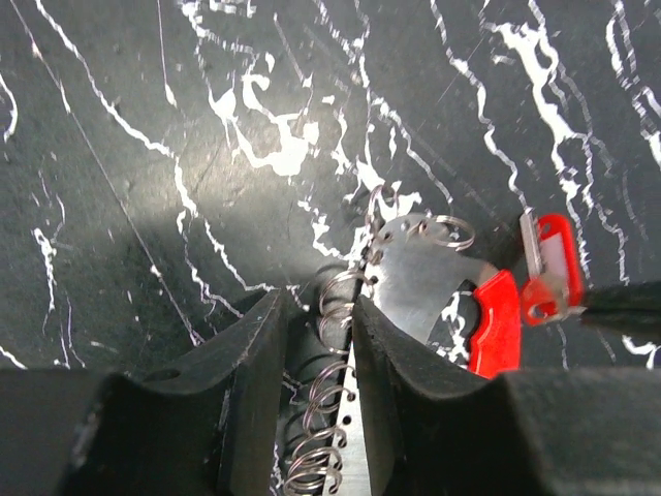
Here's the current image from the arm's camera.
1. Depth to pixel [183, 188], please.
147 mm from the camera.
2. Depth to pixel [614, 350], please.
218 mm from the camera.
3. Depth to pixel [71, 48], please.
134 mm from the camera.
